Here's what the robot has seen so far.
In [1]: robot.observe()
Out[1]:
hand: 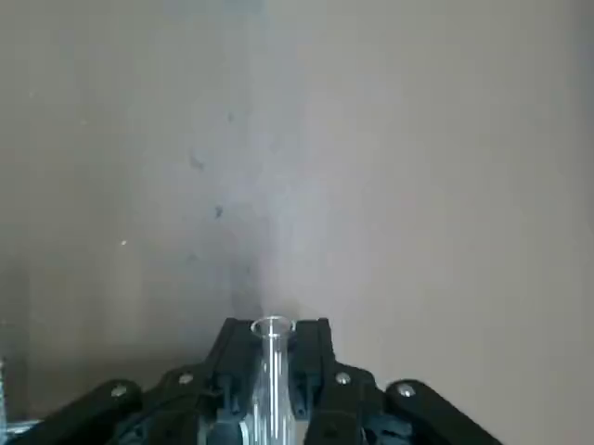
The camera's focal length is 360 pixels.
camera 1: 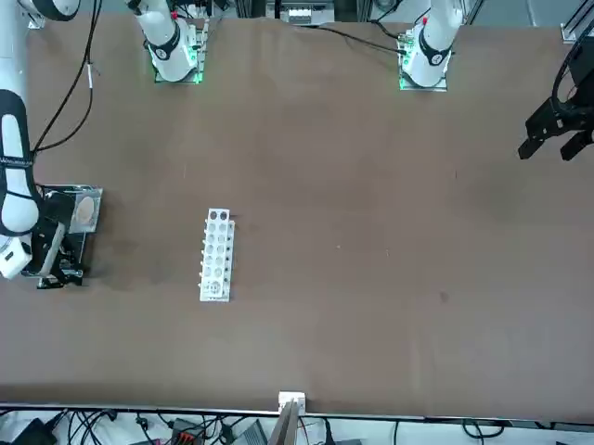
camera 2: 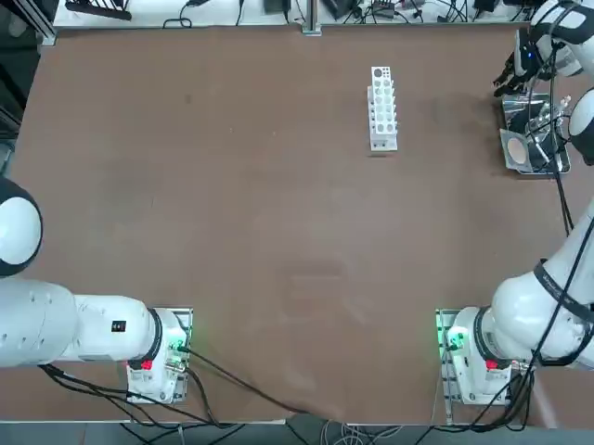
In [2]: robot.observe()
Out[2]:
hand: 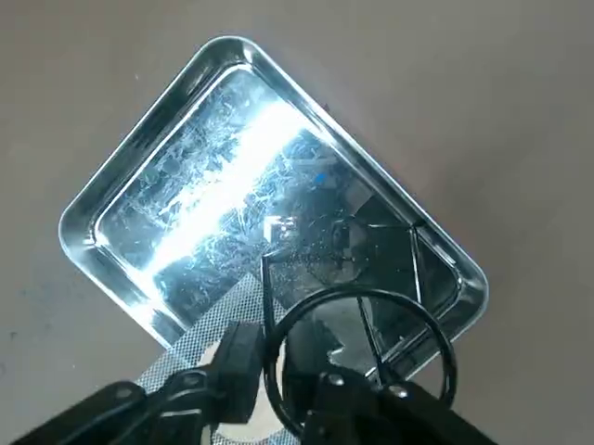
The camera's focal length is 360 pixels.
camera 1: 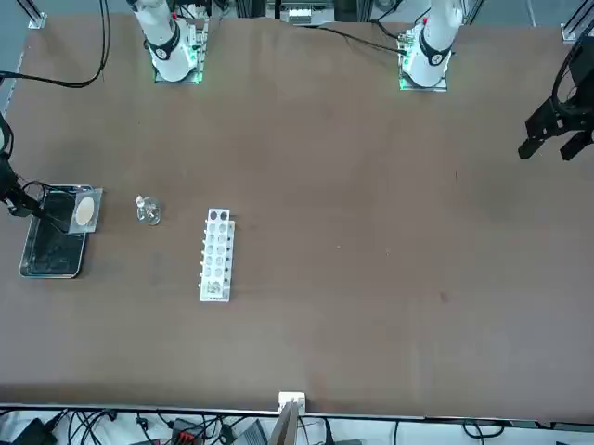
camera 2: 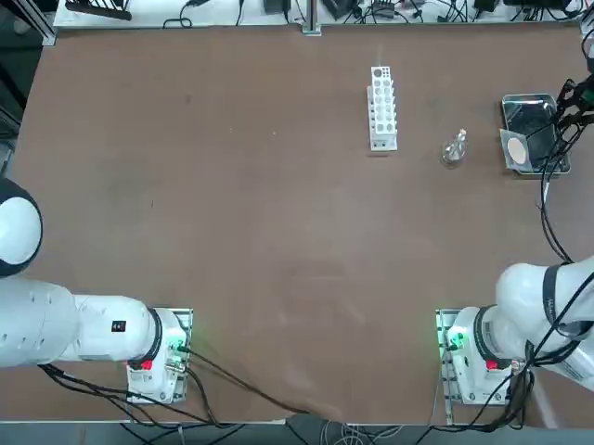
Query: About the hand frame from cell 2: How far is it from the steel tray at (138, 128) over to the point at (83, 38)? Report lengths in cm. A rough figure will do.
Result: 9 centimetres
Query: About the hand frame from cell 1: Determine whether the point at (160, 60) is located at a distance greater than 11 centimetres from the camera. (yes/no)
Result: yes
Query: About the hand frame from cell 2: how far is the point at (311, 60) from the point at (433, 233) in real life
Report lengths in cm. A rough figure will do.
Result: 15 centimetres
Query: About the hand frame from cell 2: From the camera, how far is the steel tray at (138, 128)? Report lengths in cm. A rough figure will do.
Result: 24 centimetres
